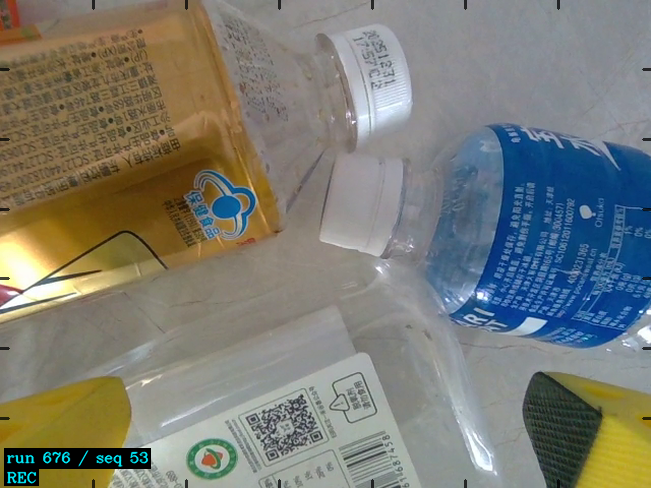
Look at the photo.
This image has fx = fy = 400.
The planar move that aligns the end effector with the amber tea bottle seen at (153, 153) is 0.034 m left and 0.054 m up.
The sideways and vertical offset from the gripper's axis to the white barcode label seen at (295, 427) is 0.008 m left and 0.015 m down.
